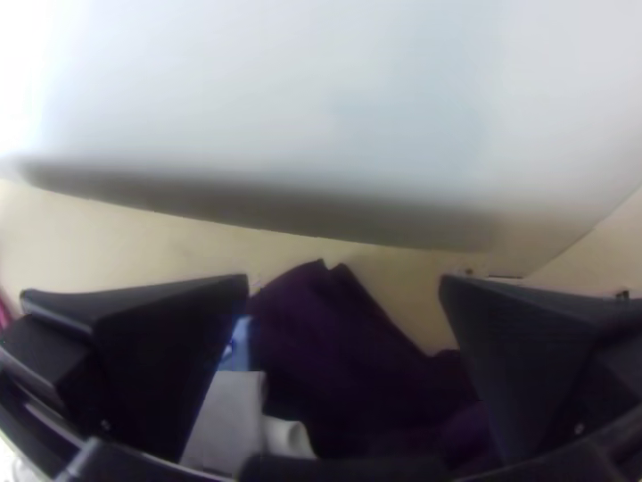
Give me the range from the camera to pixel <257, 274>. Use centimeters.
Around 28.8 centimeters.

quick q: pixel <370, 30> farther from cam than pixel <609, 195>?
no

what depth is pixel <539, 135> at
Use centimeters.
About 25.2 centimeters.

Need the farther of pixel <478, 228> and pixel <186, 38> from the camera.
I'd go with pixel <478, 228>.

What's the camera's distance to pixel <374, 286>? Use centimeters.
I'd say 27.7 centimeters.

